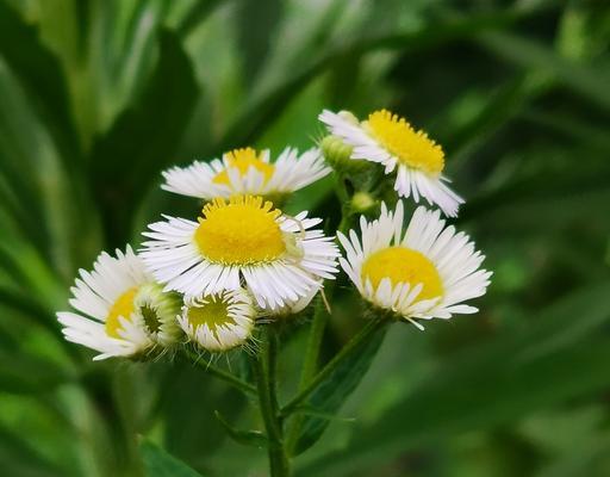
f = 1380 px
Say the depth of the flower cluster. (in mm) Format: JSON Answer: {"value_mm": 117}
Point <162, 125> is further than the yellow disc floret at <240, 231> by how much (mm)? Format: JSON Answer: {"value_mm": 67}
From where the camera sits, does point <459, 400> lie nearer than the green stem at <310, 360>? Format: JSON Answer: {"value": false}
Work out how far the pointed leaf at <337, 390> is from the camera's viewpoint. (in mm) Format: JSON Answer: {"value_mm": 133}
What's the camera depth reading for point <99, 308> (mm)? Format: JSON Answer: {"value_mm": 124}
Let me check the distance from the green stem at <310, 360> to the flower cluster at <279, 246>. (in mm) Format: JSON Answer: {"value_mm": 13}
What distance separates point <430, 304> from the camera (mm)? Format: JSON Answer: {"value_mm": 118}
